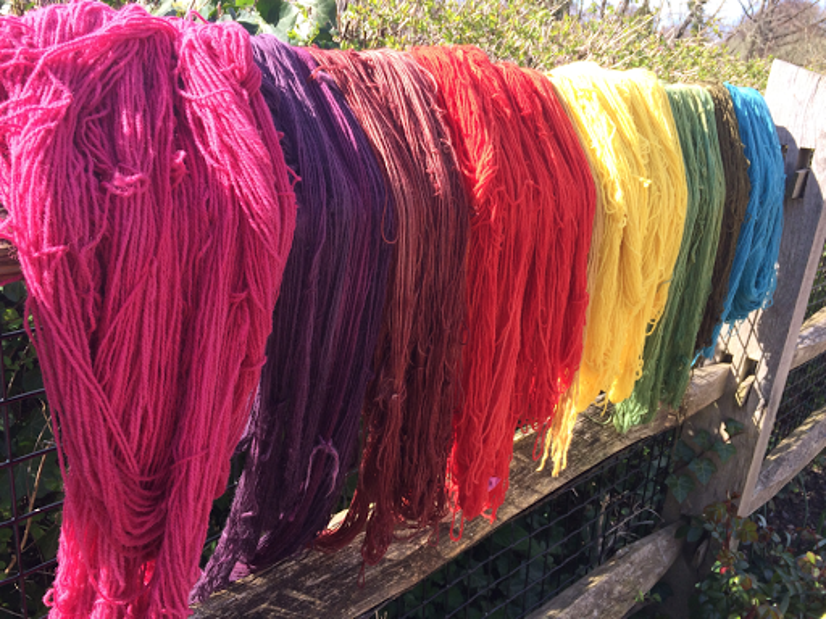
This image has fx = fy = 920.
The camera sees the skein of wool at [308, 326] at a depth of 112 centimeters.
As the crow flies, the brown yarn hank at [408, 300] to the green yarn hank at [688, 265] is 70 centimeters.
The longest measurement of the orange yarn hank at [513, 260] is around 65 centimeters.
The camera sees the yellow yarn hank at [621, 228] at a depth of 143 centimeters.
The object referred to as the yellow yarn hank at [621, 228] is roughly 67 centimeters long.
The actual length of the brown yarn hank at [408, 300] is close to 67 centimeters.
